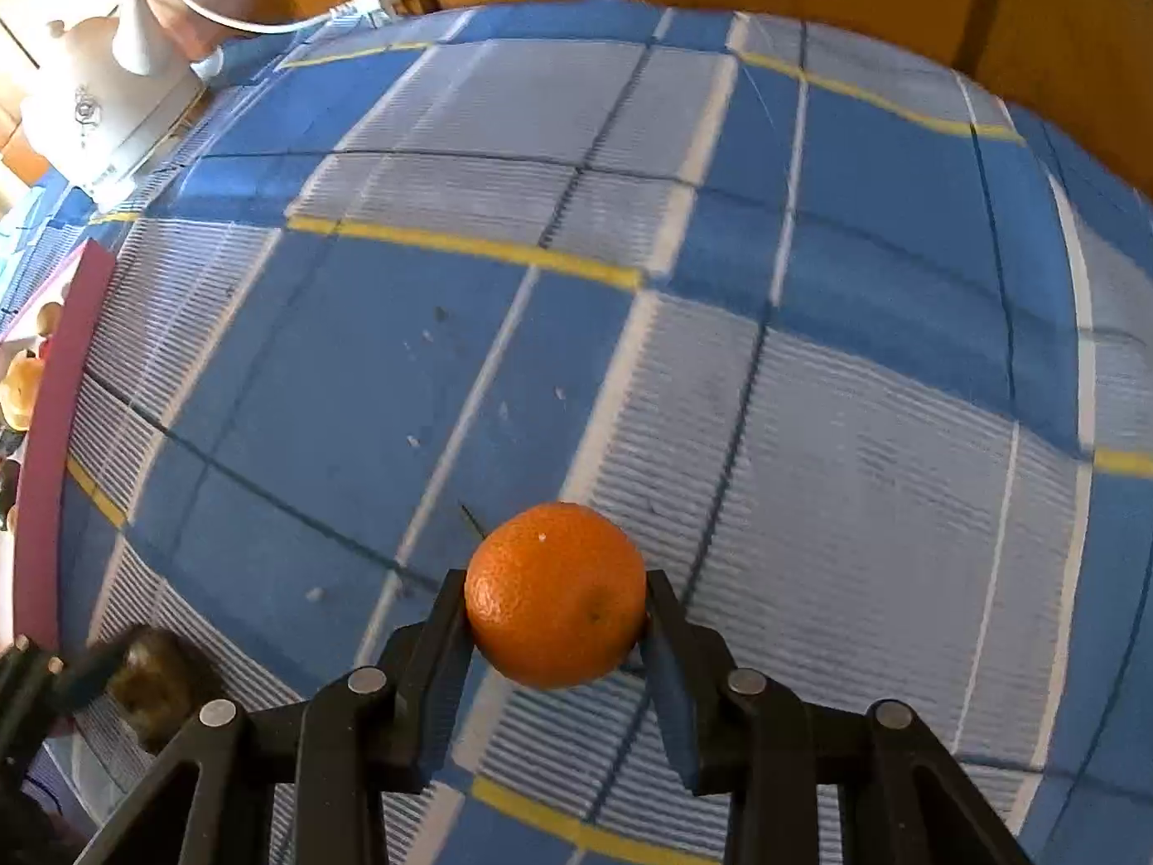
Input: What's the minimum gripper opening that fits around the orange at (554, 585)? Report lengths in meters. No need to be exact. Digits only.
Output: 0.04
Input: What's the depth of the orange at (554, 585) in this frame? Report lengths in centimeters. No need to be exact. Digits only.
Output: 10
